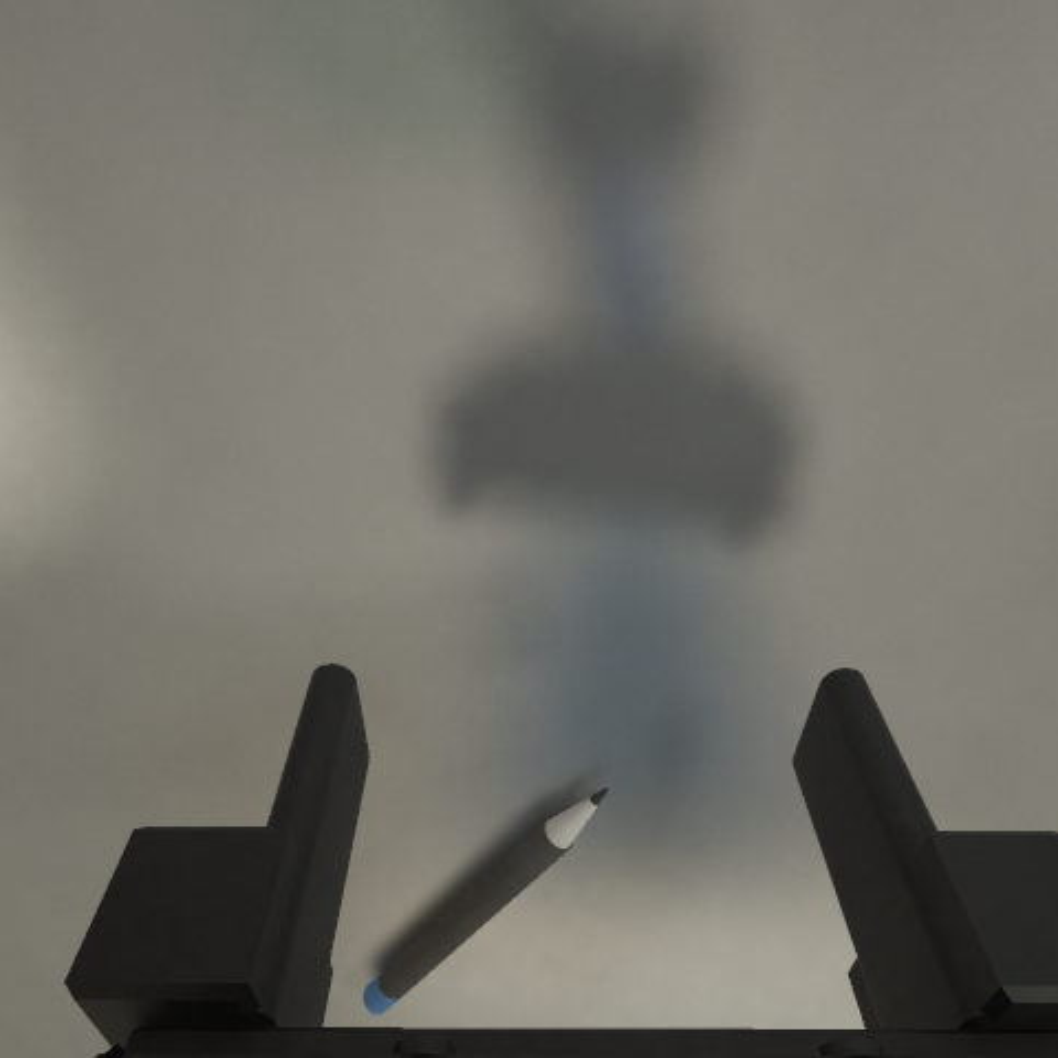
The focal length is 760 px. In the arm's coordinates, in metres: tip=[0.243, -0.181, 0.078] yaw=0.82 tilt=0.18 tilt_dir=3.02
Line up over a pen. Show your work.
Pen: at (479, 904)
Spot straight below the gripper: (591, 576)
Gap right in the image: about -0.022 m
Gap up in the image: about -0.090 m
Image right, in the arm's axes = (cos(yaw), sin(yaw)) = (cos(0.82), sin(0.82)) = (0.682, 0.731)
Image up, in the arm's axes = (-sin(yaw), cos(yaw)) = (-0.731, 0.682)
Move = gap right * image right + gap up * image up = -0.022 * (0.682, 0.731) + (-0.090) * (-0.731, 0.682) = (0.051, -0.077) m
Target = tip + move = (0.243, -0.181) + (0.051, -0.077) = (0.294, -0.258) m
Distance to move = sqrt(0.051^2 + (-0.077)^2) = 0.092 m
Lined up before the move (within 0.02 m)? 0.092 >= 0.02, so no
